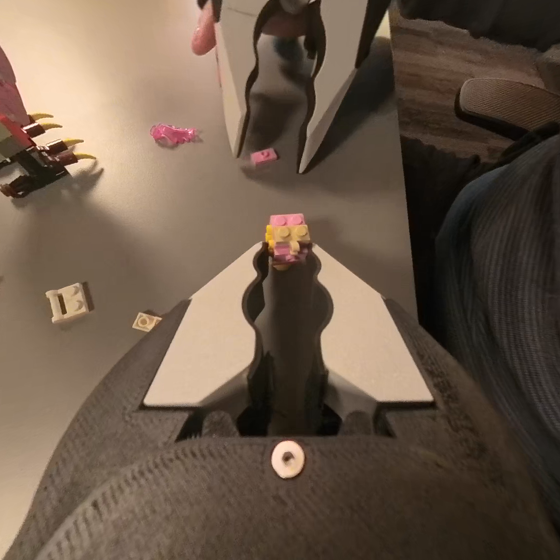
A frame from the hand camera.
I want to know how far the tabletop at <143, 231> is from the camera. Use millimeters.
Around 158 mm.

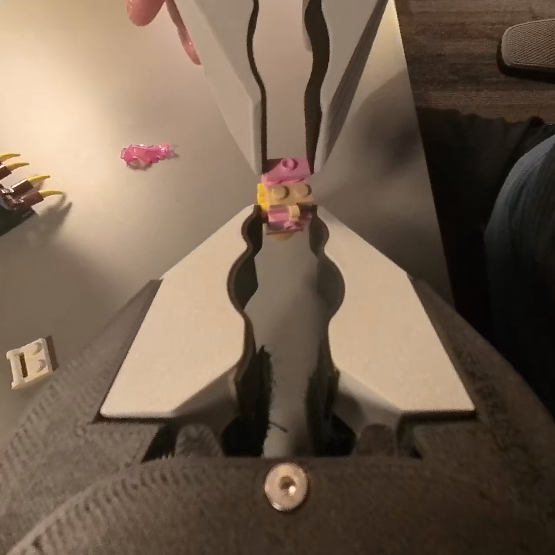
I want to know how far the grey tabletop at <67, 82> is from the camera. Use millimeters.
Around 226 mm.

